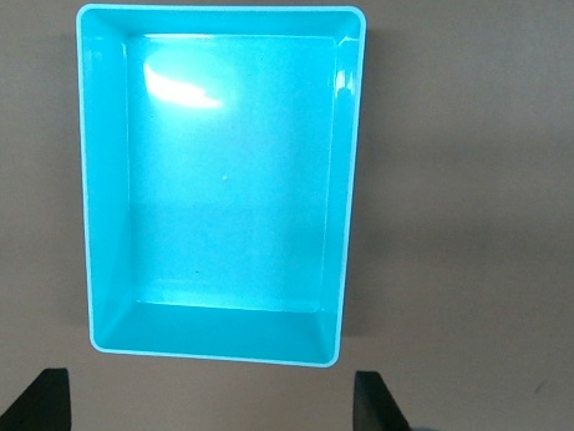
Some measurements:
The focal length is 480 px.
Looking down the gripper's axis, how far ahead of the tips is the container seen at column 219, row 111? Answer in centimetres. 36.1
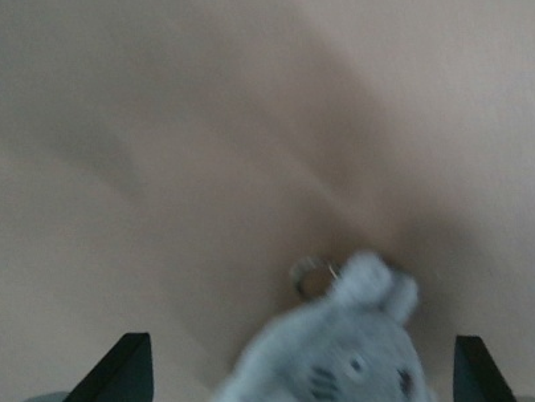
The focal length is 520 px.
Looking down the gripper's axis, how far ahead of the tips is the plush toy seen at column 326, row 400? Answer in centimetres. 1.9
